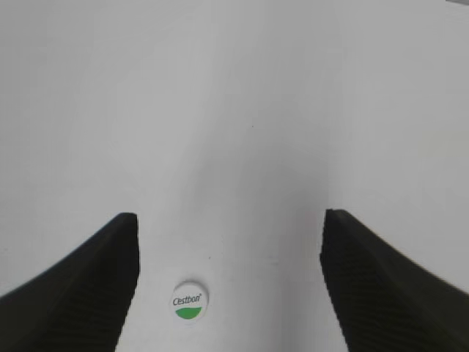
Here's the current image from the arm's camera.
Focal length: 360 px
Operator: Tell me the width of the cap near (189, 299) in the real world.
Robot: 1.2 in
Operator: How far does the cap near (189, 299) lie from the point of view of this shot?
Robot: 11.8 in
